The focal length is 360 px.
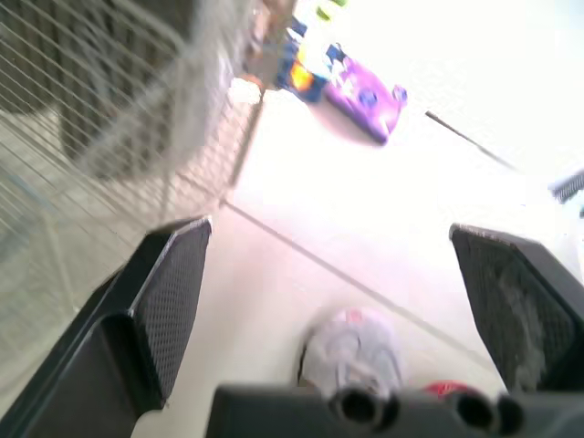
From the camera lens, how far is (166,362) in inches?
2.78

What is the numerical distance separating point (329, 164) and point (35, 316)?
0.355 meters

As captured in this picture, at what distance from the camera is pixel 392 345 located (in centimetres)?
31.8

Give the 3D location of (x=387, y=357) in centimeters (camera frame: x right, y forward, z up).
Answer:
(8.1, 30.3, -12.1)

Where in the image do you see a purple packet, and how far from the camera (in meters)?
(365, 95), 0.520 meters

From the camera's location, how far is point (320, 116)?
54.5 centimetres

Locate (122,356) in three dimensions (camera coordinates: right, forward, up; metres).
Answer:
(-0.030, 0.062, -0.025)

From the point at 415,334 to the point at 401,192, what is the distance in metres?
0.211

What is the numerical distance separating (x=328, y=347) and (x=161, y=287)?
24.7 cm

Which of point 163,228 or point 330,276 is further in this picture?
point 330,276

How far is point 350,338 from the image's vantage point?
0.304 metres

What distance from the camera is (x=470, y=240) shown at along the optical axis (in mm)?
90

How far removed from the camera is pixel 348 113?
52.5 cm

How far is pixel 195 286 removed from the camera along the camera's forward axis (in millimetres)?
94

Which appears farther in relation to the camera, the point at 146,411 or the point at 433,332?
the point at 433,332

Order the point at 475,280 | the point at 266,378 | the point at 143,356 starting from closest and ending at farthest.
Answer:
1. the point at 143,356
2. the point at 475,280
3. the point at 266,378

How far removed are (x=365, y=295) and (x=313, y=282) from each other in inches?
2.26

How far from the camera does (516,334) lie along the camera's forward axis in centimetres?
7.0
